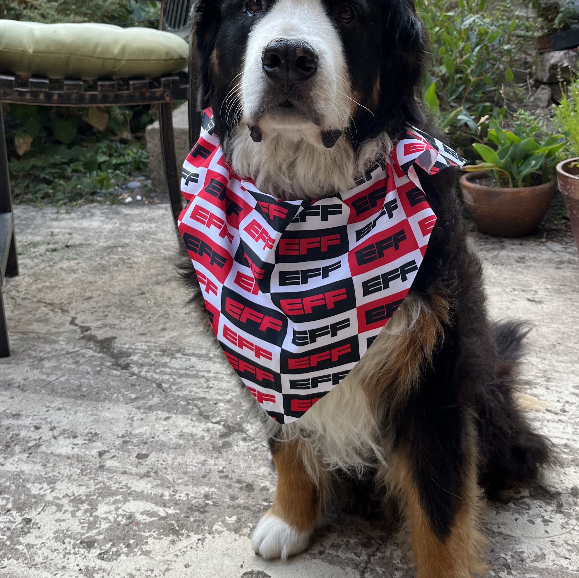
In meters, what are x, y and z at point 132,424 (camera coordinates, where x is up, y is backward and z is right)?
(-0.44, -2.13, -0.51)

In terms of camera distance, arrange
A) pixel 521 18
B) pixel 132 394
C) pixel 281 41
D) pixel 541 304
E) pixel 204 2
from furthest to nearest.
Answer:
pixel 521 18, pixel 541 304, pixel 132 394, pixel 204 2, pixel 281 41

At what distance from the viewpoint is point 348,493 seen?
5.80ft

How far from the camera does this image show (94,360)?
2.51 meters

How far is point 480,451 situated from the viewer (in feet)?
5.24

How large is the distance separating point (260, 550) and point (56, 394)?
1.04m

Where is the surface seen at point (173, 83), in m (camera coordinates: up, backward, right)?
(0.84, -2.61, -0.47)

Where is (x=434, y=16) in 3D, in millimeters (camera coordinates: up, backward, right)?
(1846, -4292, 979)

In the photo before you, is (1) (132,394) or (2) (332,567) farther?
(1) (132,394)

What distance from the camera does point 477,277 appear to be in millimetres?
1521

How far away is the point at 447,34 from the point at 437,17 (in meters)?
0.32

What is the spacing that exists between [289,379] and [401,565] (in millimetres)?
560

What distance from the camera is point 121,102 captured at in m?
2.51

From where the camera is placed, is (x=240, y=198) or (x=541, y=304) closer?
(x=240, y=198)

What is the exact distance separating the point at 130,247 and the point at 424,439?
2558 mm

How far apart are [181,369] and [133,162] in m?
2.75

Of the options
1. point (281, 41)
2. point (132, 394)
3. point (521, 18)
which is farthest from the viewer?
point (521, 18)

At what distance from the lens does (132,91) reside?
98.6 inches

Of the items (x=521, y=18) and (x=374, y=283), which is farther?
(x=521, y=18)

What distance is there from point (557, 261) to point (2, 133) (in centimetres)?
277

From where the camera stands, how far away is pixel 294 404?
1.46m

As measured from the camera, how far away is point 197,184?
1.59 metres

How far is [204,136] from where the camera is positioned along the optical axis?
5.34ft
